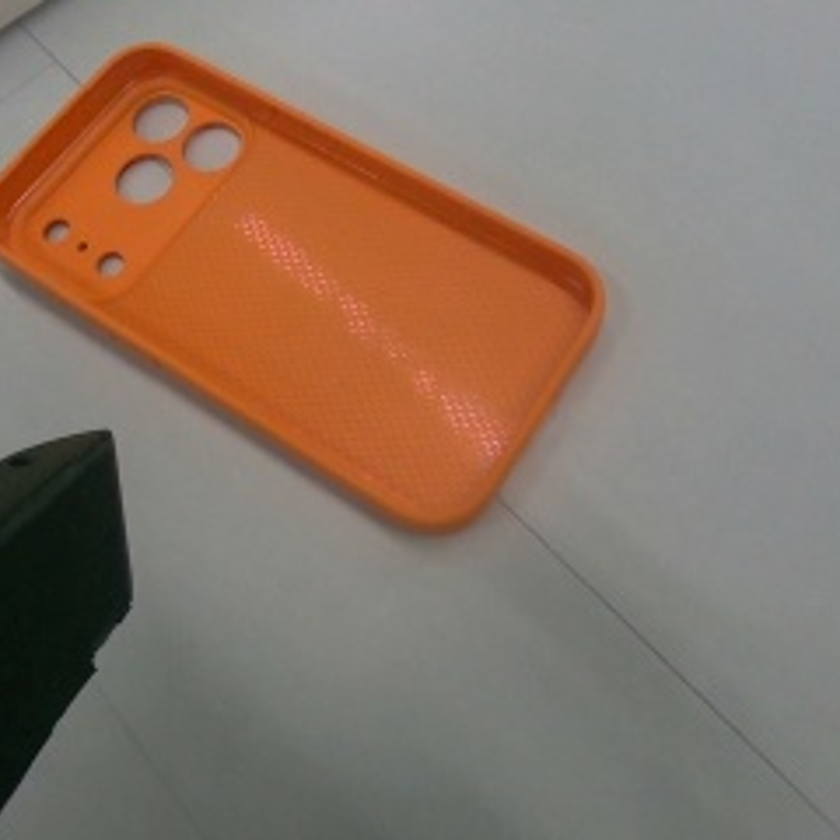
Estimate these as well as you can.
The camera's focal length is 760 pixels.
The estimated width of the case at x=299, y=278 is 76mm.
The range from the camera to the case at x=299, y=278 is 194mm.
